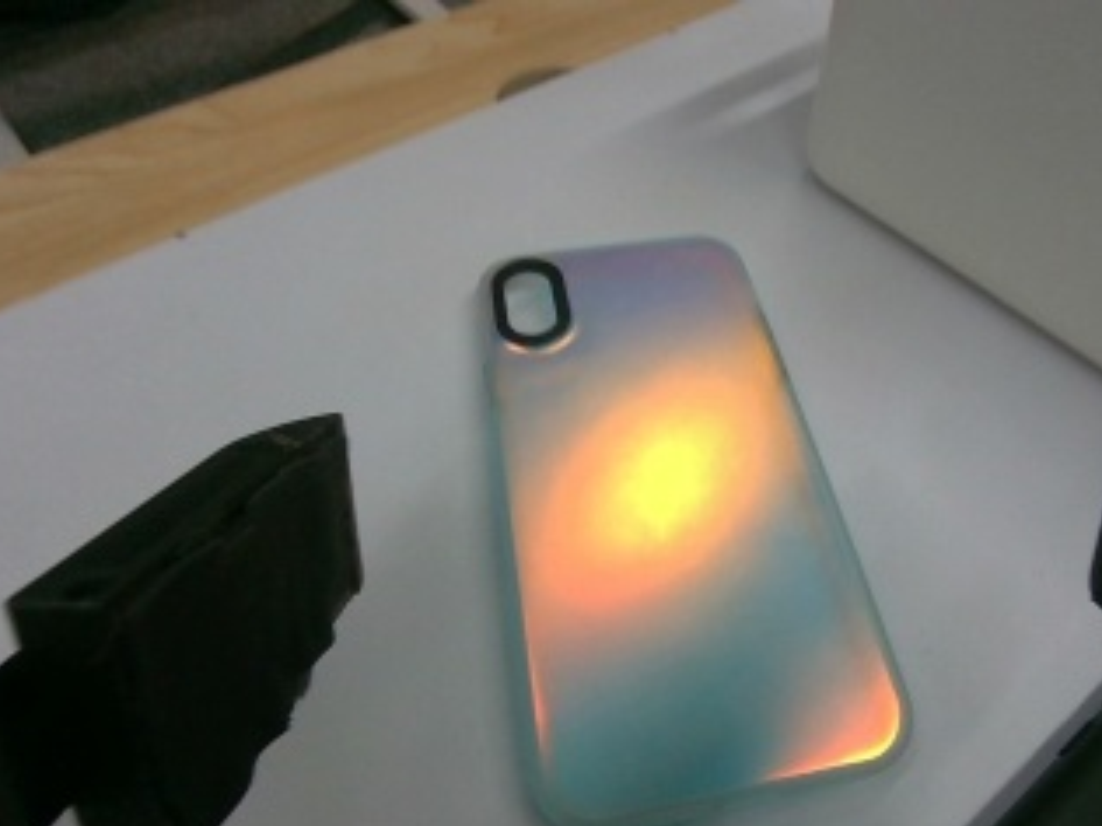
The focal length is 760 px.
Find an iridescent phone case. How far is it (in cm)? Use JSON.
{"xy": [711, 684], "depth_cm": 15.3}
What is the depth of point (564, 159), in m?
0.252
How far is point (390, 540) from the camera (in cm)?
16.9
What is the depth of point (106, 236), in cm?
24.6
